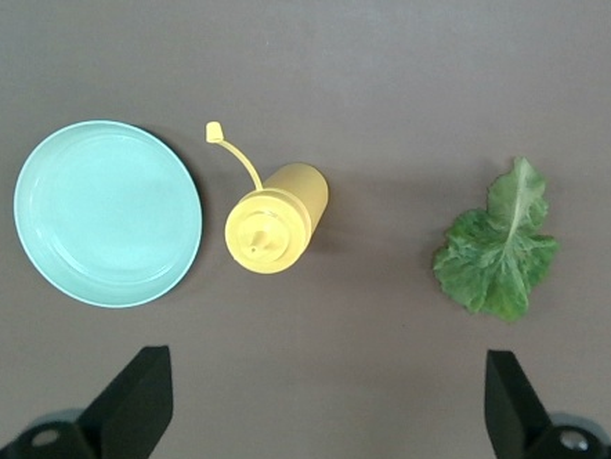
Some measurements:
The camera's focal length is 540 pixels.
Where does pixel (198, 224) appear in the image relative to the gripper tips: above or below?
above

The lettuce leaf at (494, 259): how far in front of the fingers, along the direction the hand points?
37.6 cm

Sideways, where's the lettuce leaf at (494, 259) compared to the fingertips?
14.2 cm to the right

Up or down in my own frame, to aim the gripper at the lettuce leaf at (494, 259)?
down

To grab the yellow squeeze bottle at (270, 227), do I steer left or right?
left

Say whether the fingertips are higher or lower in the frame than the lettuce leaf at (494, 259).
lower

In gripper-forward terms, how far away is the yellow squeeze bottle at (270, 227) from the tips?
22.7 cm

